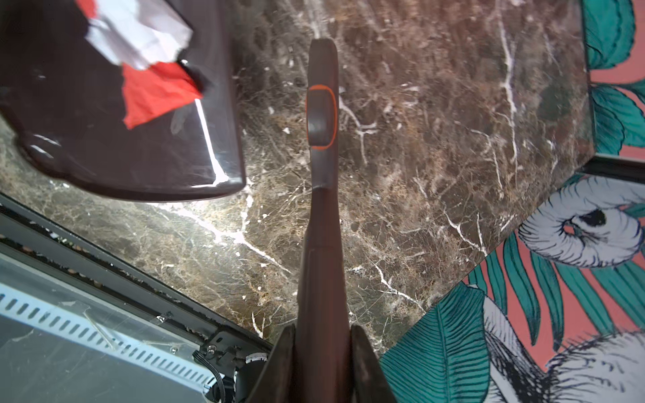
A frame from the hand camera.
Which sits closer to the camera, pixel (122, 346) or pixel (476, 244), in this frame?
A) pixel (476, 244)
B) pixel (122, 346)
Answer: B)
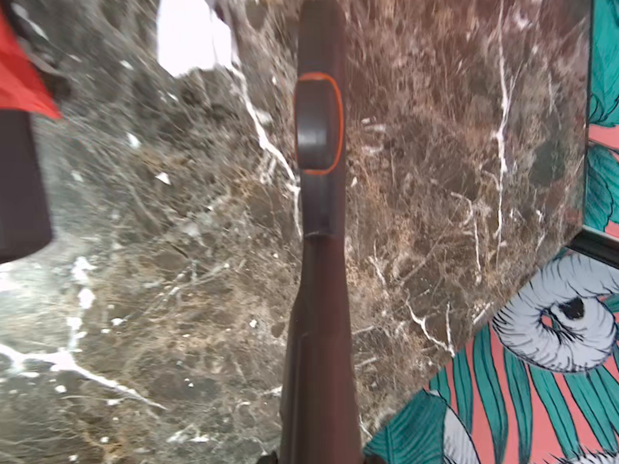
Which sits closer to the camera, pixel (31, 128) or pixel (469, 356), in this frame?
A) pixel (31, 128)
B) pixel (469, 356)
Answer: A)
